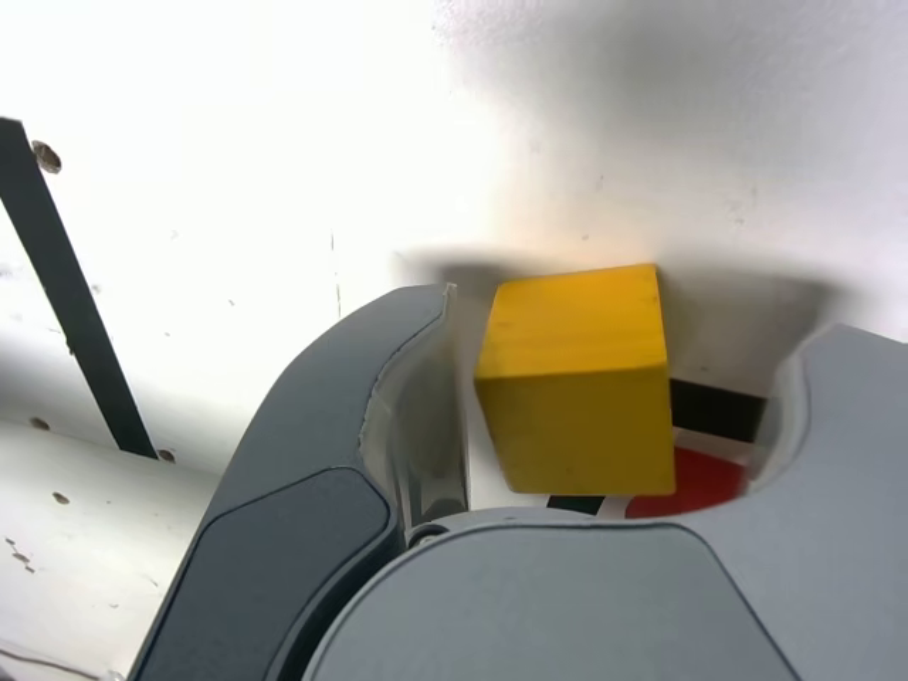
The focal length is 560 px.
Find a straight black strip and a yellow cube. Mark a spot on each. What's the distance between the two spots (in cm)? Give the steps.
Straight black strip: pixel (33, 213), depth ≈ 17.3 cm
Yellow cube: pixel (572, 369), depth ≈ 11.4 cm
Difference in the image plane ≈ 16.4 cm
Depth difference = 17.3 − 11.4 = 5.9 cm
Total distance = √(difference in the image plane² + depth difference²) = √(16.4² + 5.9²) = 17.4 cm
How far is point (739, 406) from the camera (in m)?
0.159
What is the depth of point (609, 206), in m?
0.132
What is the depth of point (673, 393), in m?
0.161
